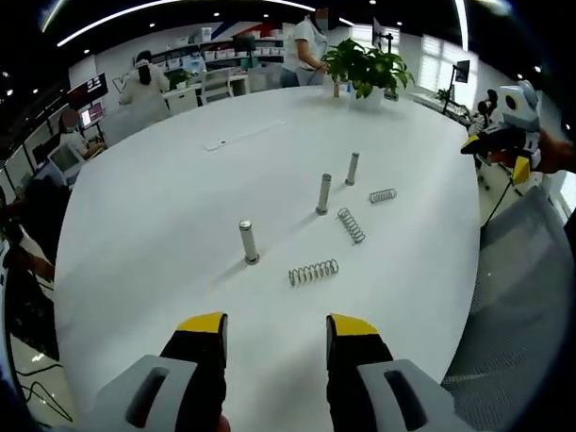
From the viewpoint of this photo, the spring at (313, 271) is 20.8 centimeters away.
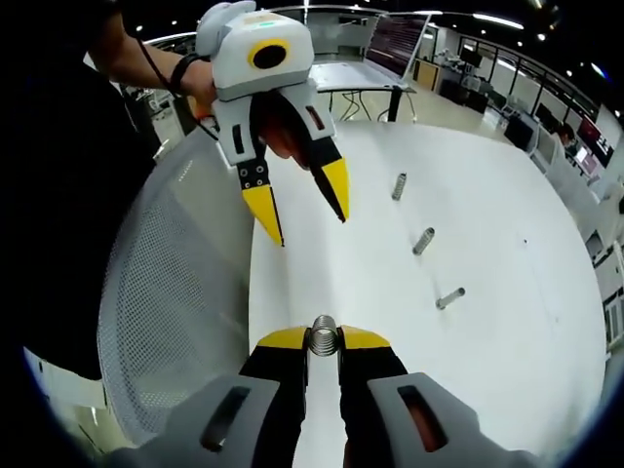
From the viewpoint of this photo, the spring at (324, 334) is 11.1 centimeters away.
